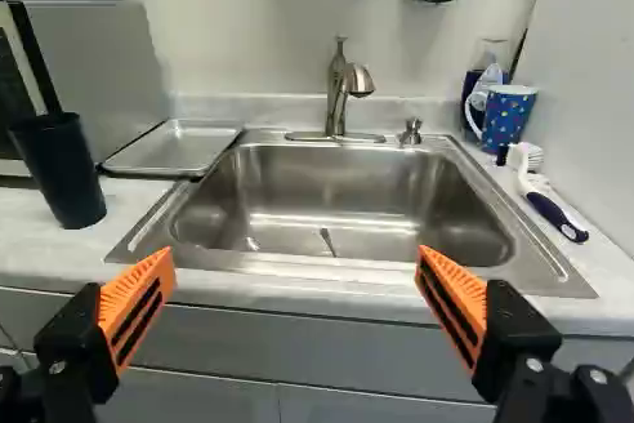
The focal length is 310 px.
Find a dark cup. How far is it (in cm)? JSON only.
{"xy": [50, 141], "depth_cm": 40.0}
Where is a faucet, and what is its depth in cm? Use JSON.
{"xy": [348, 79], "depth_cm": 57.8}
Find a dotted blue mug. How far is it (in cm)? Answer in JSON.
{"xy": [510, 102], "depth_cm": 60.9}
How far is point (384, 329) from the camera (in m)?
0.371
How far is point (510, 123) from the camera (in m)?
0.625
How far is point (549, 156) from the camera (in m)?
0.561
